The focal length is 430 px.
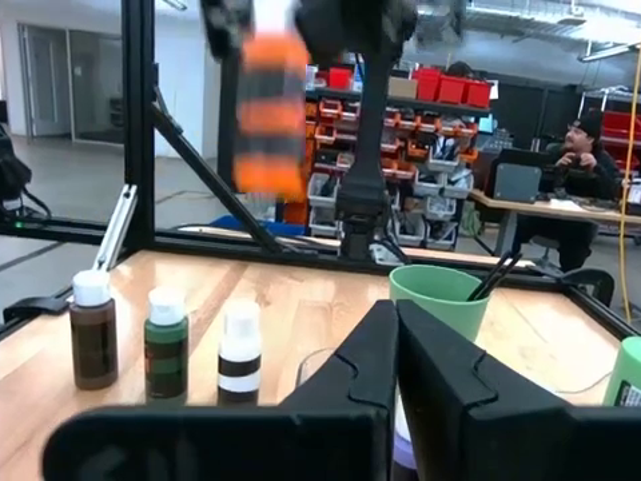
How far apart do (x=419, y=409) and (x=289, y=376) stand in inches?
14.31

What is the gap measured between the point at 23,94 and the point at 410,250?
18.100 ft

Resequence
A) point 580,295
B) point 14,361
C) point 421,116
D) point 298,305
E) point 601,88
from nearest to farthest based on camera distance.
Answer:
point 14,361
point 298,305
point 580,295
point 421,116
point 601,88

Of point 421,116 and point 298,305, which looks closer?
point 298,305

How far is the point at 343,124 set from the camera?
7.433ft

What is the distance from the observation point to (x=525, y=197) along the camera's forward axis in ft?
6.958

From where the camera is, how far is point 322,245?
782 mm

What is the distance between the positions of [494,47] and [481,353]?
16.135 feet

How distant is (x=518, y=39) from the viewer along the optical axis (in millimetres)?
4195

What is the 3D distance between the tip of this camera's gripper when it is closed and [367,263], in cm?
60.2

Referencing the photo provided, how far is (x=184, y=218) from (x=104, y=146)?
227.6 centimetres

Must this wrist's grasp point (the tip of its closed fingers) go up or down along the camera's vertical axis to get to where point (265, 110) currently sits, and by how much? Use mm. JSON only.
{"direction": "up", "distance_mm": 89}

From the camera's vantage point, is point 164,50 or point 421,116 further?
point 164,50

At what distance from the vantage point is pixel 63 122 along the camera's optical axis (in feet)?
16.426

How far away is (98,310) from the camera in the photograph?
0.365 metres

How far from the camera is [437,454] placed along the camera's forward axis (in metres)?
0.069

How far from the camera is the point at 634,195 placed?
229.8 cm

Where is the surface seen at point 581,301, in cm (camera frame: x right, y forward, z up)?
(41.5, 65.8, -9.6)

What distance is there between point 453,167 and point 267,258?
5.410ft

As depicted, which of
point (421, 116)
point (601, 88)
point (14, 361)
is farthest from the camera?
point (601, 88)

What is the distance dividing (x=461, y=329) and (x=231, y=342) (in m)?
0.177

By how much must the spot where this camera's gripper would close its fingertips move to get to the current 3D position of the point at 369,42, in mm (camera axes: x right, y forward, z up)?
(12, 164, 144)

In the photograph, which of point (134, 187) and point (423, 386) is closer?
point (423, 386)

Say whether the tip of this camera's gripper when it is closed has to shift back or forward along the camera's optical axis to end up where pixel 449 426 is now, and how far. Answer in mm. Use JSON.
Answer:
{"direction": "back", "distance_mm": 46}

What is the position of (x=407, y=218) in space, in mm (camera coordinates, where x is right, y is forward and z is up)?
(463, 2260, 116)

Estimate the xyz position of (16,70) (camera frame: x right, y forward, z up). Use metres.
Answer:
(-3.208, 4.835, 1.805)

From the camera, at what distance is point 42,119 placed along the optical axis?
4981 millimetres
